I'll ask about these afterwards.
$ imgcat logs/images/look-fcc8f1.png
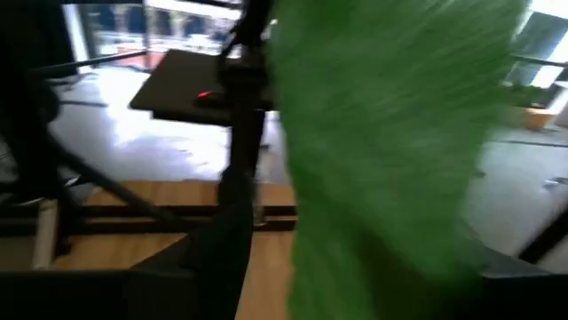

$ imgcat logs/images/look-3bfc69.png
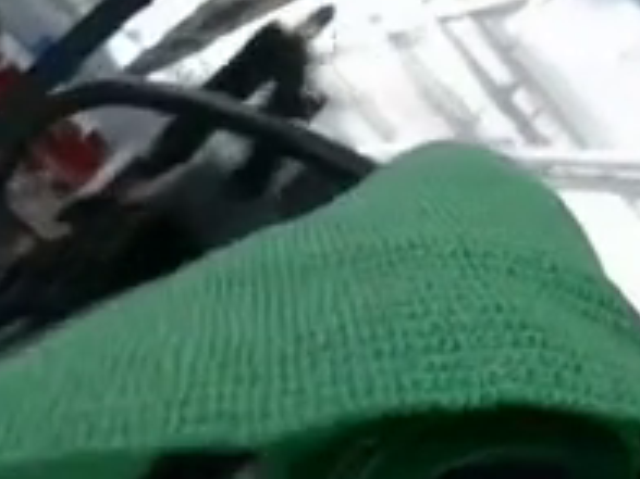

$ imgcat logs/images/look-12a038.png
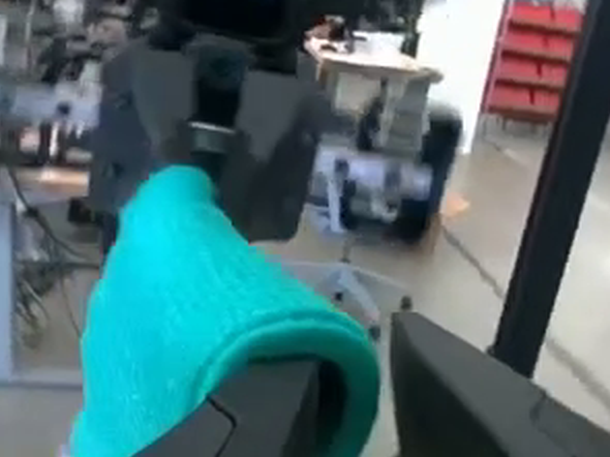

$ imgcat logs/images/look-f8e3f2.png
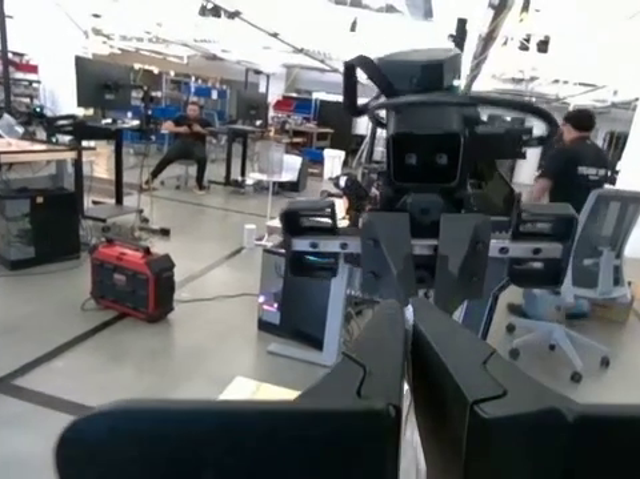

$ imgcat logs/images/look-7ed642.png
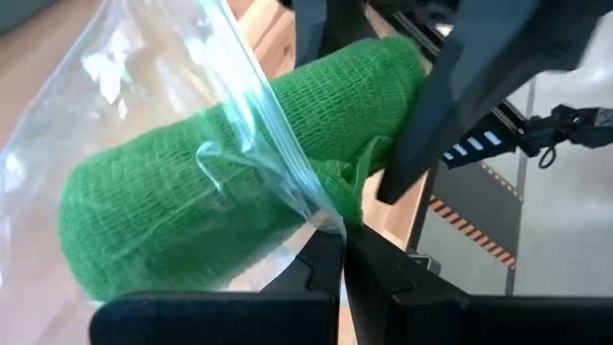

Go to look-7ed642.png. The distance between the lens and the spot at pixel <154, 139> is 0.3 ft.
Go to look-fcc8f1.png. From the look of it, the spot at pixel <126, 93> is 8.9 ft from the camera.
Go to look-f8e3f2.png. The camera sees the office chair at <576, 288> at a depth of 8.1 ft.
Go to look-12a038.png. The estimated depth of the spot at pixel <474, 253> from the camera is 13.2 ft.
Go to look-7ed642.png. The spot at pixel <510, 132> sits 2.3 ft from the camera.
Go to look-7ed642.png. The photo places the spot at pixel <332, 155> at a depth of 0.3 ft.
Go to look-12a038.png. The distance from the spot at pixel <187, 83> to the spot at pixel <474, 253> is 13.0 ft.
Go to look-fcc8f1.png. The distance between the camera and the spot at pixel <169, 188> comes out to 2.7 ft.
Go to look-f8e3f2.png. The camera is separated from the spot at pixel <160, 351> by 7.9 ft.
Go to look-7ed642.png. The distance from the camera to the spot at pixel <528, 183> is 7.2 ft.
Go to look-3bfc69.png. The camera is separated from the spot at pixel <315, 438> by 0.3 ft.
